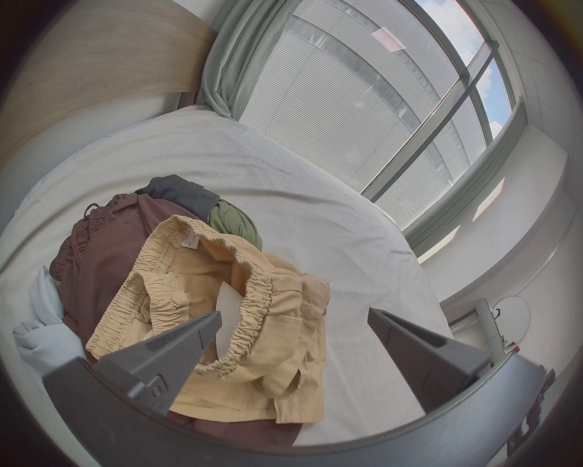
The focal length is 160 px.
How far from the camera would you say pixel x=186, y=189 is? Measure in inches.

9.7in or so.

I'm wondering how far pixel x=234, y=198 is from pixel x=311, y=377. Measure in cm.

Approximately 39.7cm.

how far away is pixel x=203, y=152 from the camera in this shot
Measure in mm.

Depth: 436mm.

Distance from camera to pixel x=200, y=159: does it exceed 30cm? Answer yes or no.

Yes

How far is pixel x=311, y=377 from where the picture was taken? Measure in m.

Pixel x=311, y=377 sits about 0.177m away.

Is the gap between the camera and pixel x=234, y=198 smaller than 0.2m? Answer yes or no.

No

